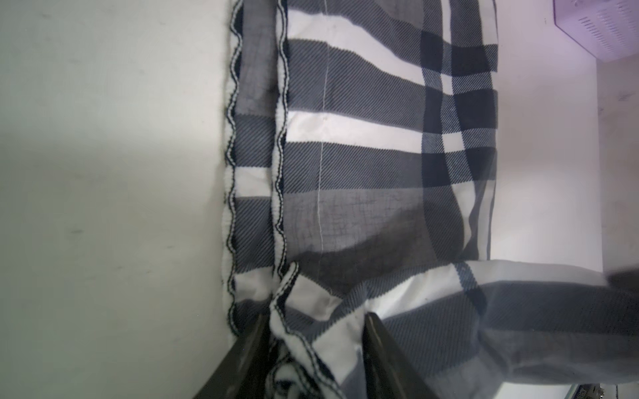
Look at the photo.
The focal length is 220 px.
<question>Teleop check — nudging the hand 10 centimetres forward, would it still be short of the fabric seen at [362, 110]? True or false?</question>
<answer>false</answer>
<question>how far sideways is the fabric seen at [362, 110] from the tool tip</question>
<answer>The sideways correction needed to align the end effector with the fabric seen at [362, 110] is 2.5 centimetres to the right.</answer>
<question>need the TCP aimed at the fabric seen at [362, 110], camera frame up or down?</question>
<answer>To point straight at the fabric seen at [362, 110], the robot's hand shifts in its camera picture up.</answer>
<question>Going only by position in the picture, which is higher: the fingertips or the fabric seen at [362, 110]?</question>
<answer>The fabric seen at [362, 110] is higher in the picture.</answer>
